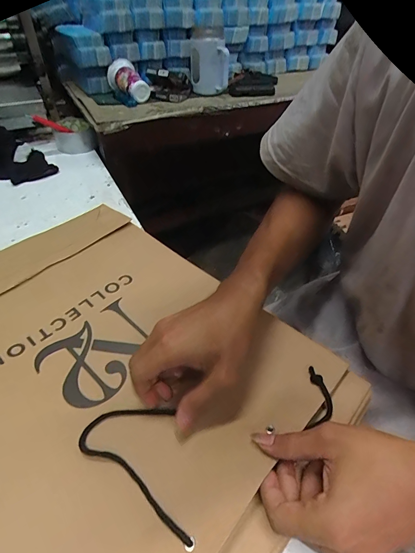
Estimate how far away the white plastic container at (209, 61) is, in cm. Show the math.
Edge pixels: (209, 28), (209, 96)
True size: about 16.1 cm
Apparent size = 96 - 28 = 68 px
Focal length: about 330 px
Depth = focal length * true size / apparent size = 330 * 16.1 / 68 = 78.1 cm
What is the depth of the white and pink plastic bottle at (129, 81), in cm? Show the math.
Edge pixels: (113, 61), (145, 102)
True size: about 11.6 cm
Apparent size = sqrt((145 - 113)^2 + (102 - 61)^2) = 52 px
Depth = focal length * true size / apparent size = 330 * 11.6 / 52 = 73.6 cm
